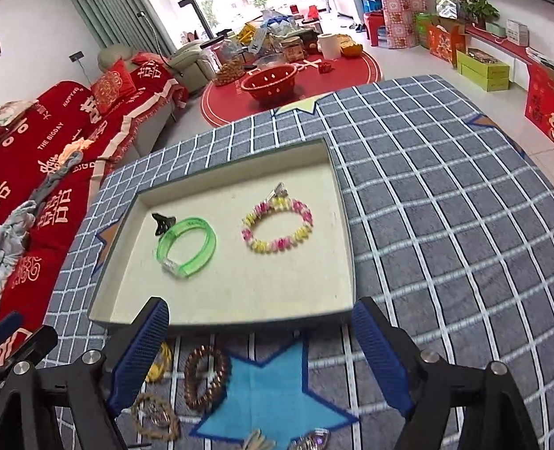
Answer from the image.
nearest pick (the spot at pixel (65, 113), the spot at pixel (186, 40)):
spot at pixel (65, 113)
the spot at pixel (395, 440) range from camera (cm):
13.2
z offset the spot at pixel (79, 120) from the spot at pixel (238, 324) (cm):
134.9
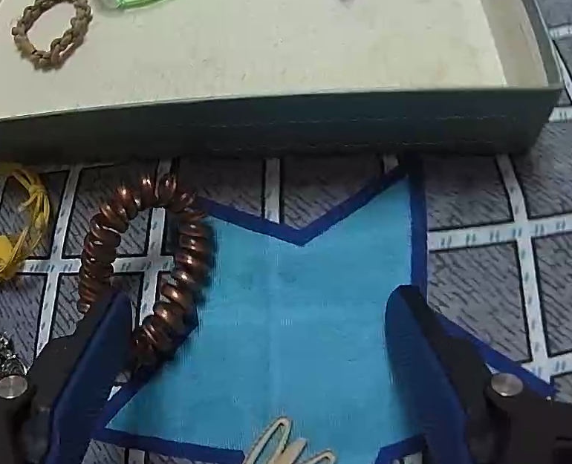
nearest pick (the spot at pixel (491, 410), the spot at pixel (18, 98)):
spot at pixel (491, 410)
the spot at pixel (570, 284) range from camera (cm):
12.2
z offset the spot at pixel (567, 49) from the spot at pixel (517, 111) (cm):
3.7
